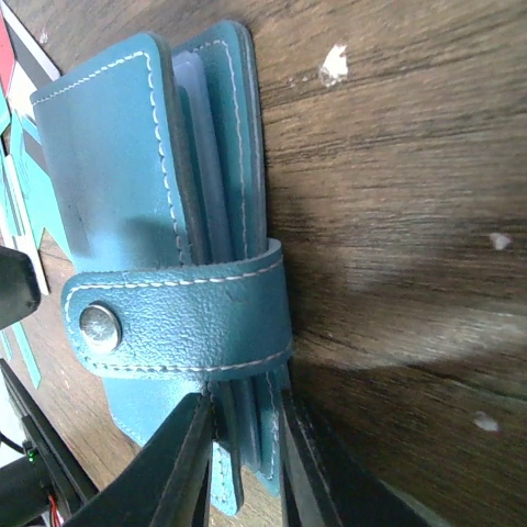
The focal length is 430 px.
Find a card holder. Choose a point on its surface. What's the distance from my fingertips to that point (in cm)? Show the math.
Where the fingertips would meet: at (247, 418), depth ≈ 9.5 cm
Card holder: at (153, 150), depth ≈ 7.9 cm
Ahead = object depth - fingertip depth = 7.9 - 9.5 = -1.6 cm
Right of the fingertips ≈ -1.8 cm
Down from the fingertips ≈ -5.5 cm
Distance = √(ahead² + right² + down²) = √((-1.6)² + (-1.8)² + (-5.5)²) = 6.0 cm
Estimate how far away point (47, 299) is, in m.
0.271
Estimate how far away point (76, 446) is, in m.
0.331
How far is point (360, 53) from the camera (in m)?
0.062
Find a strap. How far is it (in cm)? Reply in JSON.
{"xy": [202, 323], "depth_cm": 7.5}
